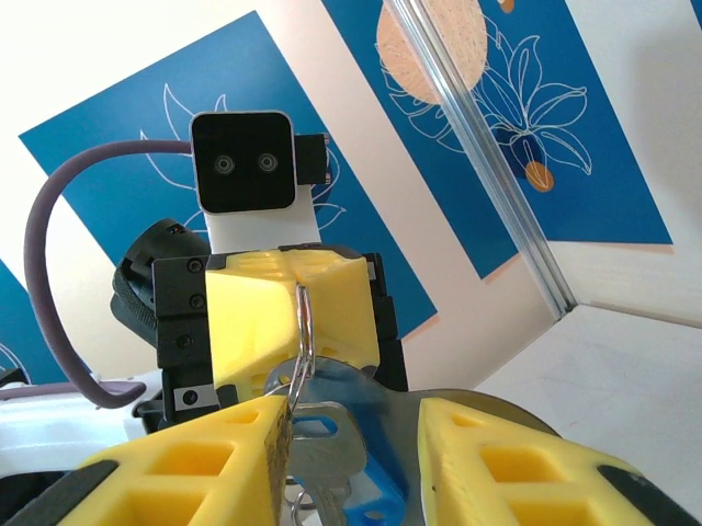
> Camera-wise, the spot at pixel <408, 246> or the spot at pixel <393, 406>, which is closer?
spot at pixel <393, 406>
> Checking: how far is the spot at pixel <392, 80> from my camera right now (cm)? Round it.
77
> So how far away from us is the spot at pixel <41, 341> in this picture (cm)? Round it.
65
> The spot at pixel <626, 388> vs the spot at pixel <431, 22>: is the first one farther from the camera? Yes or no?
no
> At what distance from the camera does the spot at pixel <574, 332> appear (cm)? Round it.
75
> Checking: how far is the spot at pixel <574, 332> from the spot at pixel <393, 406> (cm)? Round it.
76
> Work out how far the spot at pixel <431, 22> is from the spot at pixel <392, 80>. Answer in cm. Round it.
12
